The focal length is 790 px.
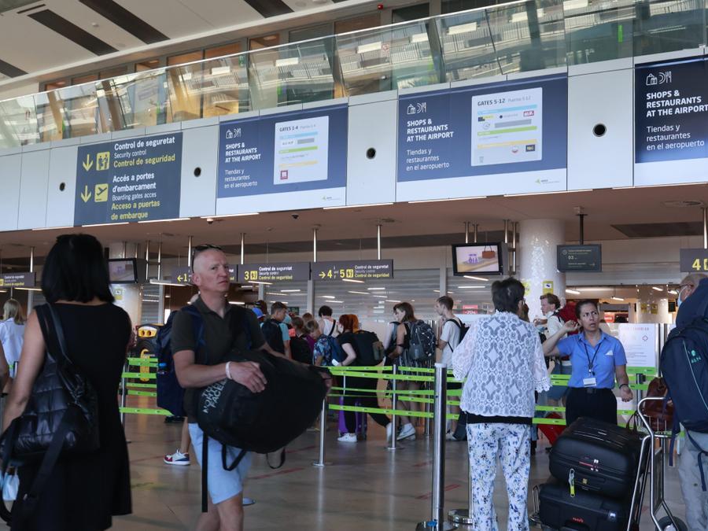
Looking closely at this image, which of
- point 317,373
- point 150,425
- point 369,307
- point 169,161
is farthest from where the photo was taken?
point 369,307

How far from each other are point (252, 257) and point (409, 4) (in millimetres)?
7451

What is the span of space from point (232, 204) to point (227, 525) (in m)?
10.0

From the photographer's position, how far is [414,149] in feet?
37.1

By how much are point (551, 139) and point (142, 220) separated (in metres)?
7.36

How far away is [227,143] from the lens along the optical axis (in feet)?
43.0

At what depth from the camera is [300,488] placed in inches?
255

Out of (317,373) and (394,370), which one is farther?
(394,370)

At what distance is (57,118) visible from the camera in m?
15.5

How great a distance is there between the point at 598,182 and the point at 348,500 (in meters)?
5.89

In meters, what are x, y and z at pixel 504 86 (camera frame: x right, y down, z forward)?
(2.06, -2.45, 10.72)

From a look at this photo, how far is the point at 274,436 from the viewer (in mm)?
3171

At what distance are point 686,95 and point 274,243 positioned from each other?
11.2m

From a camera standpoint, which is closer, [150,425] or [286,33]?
[150,425]

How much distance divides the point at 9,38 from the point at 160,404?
1881 centimetres

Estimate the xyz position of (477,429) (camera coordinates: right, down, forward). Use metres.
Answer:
(0.67, 0.89, 4.29)

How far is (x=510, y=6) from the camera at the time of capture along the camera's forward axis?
427 inches

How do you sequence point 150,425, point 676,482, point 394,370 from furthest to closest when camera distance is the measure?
point 150,425, point 394,370, point 676,482

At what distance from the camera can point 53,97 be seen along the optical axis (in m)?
15.5

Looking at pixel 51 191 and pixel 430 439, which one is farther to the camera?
pixel 51 191

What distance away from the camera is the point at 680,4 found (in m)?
9.78

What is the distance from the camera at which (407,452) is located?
876 centimetres

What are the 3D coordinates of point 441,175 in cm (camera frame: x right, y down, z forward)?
(124, -127, 1111)
